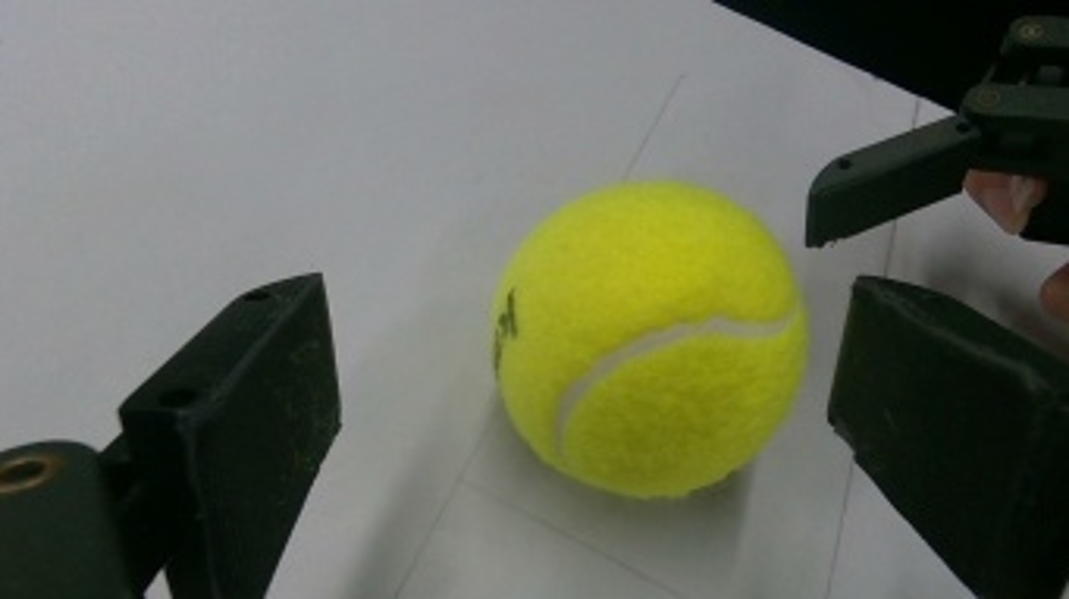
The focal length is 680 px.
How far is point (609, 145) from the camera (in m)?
0.231
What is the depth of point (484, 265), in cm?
19.2
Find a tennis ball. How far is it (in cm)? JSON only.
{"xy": [647, 308], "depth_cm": 11.9}
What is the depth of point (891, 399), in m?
0.093
